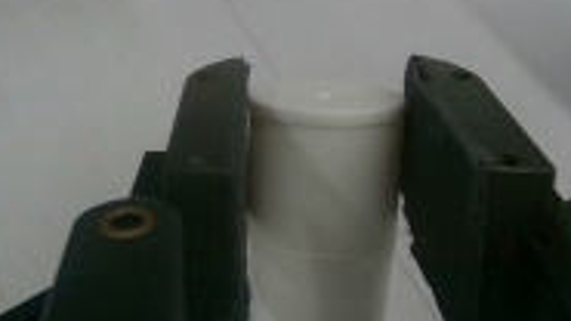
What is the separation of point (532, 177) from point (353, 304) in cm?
3.2

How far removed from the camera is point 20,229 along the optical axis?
175mm

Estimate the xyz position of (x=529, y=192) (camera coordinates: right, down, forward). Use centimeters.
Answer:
(2.6, 0.3, 7.4)

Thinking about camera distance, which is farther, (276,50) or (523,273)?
(276,50)

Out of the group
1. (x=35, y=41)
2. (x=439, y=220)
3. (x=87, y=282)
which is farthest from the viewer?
(x=35, y=41)

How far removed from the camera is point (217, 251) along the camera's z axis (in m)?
0.076

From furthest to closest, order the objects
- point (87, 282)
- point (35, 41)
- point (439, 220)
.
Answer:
point (35, 41) > point (439, 220) > point (87, 282)

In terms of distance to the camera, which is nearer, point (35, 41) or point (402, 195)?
point (402, 195)

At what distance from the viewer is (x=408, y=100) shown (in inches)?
3.77

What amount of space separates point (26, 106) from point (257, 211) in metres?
0.125

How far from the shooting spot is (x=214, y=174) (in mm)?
74

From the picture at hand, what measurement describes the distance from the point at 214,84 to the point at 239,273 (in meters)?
0.030

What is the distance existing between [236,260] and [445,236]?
1.00 inches

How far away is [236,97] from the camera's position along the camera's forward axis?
9.2cm

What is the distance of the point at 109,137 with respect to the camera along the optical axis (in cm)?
18.9

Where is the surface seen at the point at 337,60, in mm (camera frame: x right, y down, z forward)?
(16, -31, 206)

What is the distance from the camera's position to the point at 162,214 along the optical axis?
7.2 cm

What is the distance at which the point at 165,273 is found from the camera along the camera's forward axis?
6.4 cm

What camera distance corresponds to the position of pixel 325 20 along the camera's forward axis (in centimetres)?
21.4

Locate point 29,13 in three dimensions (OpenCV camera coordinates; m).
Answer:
(-0.083, -0.047, 0.211)

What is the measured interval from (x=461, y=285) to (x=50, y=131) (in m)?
0.142

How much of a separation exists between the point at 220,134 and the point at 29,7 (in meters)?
0.158

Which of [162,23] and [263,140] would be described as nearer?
[263,140]
